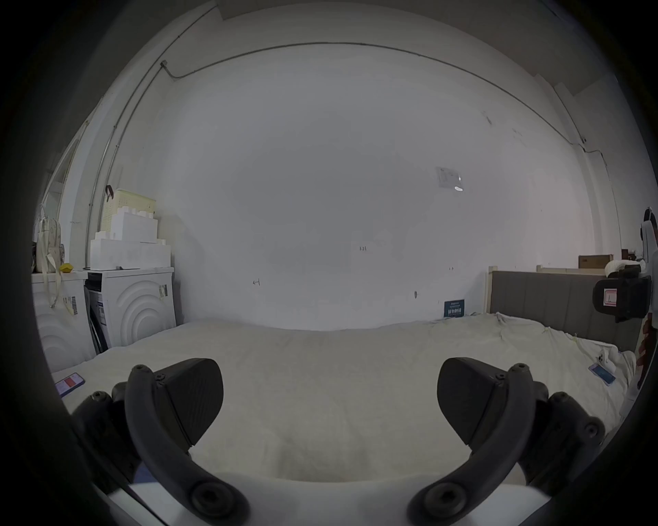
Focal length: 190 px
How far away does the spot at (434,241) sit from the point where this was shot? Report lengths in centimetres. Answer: 114 cm
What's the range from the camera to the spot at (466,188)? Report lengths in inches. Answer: 45 in
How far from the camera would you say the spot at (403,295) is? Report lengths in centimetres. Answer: 113 cm
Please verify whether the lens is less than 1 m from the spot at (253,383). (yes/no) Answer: yes
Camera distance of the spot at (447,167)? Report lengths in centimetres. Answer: 114 cm
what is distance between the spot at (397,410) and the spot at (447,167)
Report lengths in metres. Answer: 1.48 m
